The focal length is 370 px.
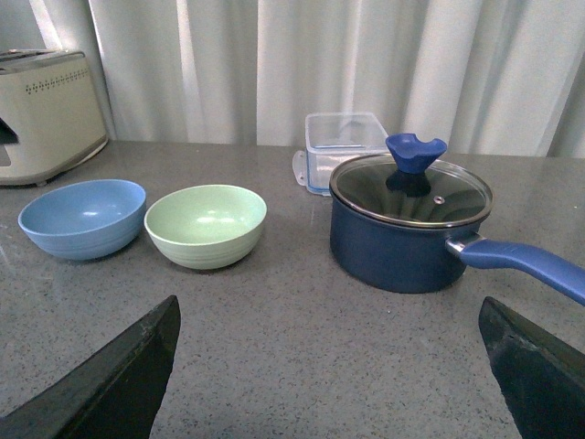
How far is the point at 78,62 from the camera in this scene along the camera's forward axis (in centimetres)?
66.4

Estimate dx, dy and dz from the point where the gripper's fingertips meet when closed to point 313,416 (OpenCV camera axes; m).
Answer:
(0.008, 0.119, 0.166)

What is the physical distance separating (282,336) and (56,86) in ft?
1.912

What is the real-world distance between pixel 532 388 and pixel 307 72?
2.339 feet

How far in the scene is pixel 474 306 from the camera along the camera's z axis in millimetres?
364

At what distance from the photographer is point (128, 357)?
0.242 ft

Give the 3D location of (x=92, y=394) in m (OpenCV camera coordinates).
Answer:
(-0.036, 0.030, 0.064)

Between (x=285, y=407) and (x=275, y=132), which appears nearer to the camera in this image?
(x=285, y=407)

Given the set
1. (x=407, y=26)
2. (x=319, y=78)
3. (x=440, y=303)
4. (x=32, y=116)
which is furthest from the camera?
(x=319, y=78)

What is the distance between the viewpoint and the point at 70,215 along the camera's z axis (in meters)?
0.469

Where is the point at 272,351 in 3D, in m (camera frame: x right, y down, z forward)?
(-0.018, 0.111, 0.317)

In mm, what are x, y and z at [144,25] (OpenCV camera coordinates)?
(-282, -379, 686)

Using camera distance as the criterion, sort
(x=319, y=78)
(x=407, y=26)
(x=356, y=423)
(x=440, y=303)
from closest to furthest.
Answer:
(x=356, y=423), (x=440, y=303), (x=407, y=26), (x=319, y=78)

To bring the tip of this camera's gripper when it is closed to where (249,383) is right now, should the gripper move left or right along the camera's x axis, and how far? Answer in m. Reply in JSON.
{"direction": "left", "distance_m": 0.042}

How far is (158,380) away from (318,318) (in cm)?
27.6

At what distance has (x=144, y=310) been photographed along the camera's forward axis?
1.182ft

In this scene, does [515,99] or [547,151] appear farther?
[547,151]

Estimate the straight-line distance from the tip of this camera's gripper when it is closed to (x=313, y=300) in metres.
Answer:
0.278

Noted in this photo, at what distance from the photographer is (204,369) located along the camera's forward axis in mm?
300

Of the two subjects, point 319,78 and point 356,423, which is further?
point 319,78

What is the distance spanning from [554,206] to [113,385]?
25.87 inches

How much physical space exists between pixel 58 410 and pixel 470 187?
408mm

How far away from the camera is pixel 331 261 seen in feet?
1.408

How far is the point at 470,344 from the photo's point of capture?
0.324 m

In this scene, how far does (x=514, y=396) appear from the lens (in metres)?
0.086

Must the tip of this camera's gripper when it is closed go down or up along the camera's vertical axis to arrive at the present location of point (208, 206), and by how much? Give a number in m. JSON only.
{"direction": "up", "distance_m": 0.045}

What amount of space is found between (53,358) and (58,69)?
51.8 cm
